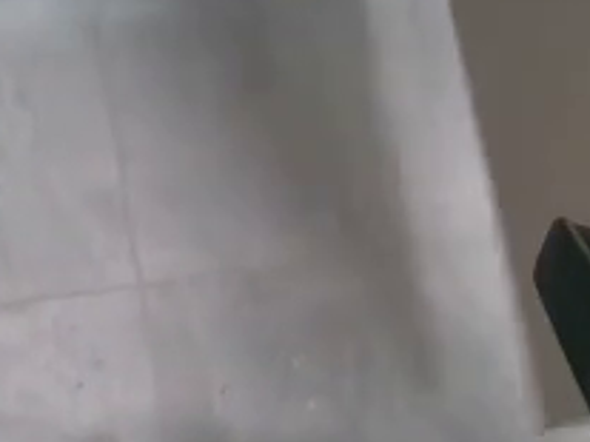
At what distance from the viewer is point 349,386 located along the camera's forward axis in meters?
0.752

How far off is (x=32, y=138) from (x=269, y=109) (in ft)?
0.661

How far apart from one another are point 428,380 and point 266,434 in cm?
14.1

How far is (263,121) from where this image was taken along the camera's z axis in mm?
804

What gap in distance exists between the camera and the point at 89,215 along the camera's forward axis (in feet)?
2.435

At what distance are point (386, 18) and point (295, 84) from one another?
108mm

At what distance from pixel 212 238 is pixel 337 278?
108 millimetres

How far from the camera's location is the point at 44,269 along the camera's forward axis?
2.359ft

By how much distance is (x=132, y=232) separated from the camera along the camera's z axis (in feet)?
2.450

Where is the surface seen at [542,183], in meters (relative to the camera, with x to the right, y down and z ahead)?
(0.173, -0.025, 0.716)

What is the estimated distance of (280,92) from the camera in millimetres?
815

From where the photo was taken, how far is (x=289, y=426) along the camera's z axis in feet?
2.394

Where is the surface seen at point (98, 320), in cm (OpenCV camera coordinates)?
(-15.6, 7.8, 71.8)

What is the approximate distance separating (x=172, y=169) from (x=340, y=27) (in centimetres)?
20.2

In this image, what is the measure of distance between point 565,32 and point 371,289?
0.241 meters

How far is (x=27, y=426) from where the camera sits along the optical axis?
679 mm

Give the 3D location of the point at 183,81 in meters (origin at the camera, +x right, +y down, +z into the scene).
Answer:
(-0.097, -0.118, 0.794)

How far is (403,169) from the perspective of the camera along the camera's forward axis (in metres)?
0.826
